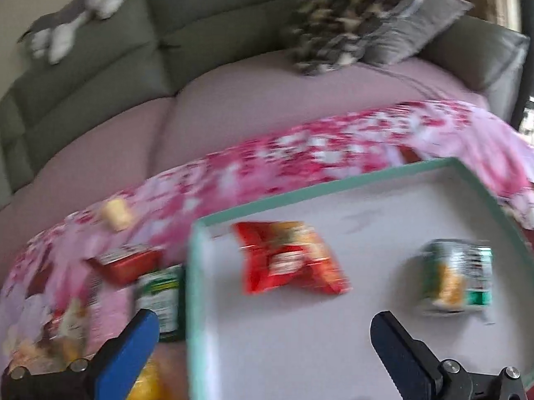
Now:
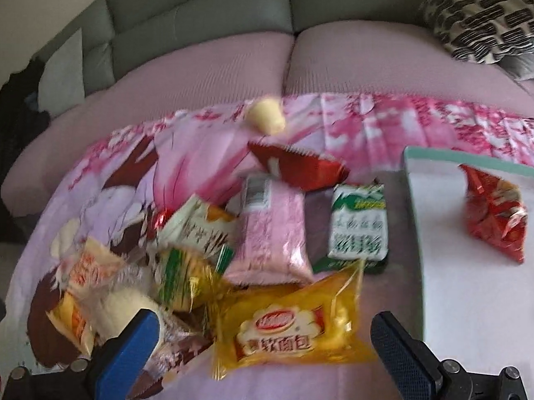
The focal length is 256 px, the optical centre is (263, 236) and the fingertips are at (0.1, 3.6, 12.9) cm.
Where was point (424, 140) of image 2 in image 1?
[237, 195]
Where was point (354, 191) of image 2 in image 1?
[156, 276]
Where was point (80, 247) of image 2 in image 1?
[19, 346]
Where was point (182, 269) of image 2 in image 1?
[63, 357]
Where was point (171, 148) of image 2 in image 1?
[61, 256]
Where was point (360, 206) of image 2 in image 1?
[154, 290]
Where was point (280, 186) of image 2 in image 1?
[108, 285]
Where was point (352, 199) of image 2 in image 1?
[151, 285]
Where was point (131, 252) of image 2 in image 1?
[48, 346]
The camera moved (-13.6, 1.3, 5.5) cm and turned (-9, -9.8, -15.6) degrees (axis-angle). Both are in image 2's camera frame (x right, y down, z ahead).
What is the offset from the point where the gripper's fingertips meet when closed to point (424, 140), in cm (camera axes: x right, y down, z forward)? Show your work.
In image 1: (237, 195)
Lens distortion: too large to triangulate
Depth by eye ≈ 22.3 cm
Right of the camera ≈ 17.6 cm
Down from the camera ≈ -10.5 cm
From the fingertips = (right, down, depth) − fingertips = (17.6, -10.5, 22.3) − (0.1, 3.6, 12.9) = (17.5, -14.1, 9.4) cm
Would the fingertips close on that exact spot? no
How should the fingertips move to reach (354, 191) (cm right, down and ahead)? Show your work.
In image 1: (156, 276)
Lens distortion: too large to triangulate
Depth by eye ≈ 18.6 cm
Right of the camera ≈ 7.0 cm
Down from the camera ≈ -3.5 cm
From the fingertips = (right, down, depth) − fingertips = (7.0, -3.5, 18.6) − (0.1, 3.6, 12.9) = (6.9, -7.1, 5.7) cm
Would the fingertips close on that exact spot? no
